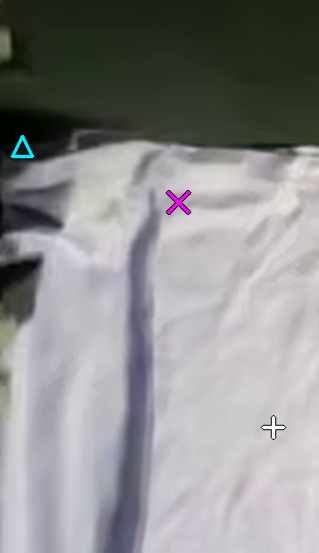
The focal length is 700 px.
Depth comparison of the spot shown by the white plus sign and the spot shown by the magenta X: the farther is the spot shown by the white plus sign.
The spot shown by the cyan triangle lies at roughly 10.3 inches from the camera.
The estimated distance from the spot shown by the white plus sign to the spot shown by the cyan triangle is 8.2 inches.
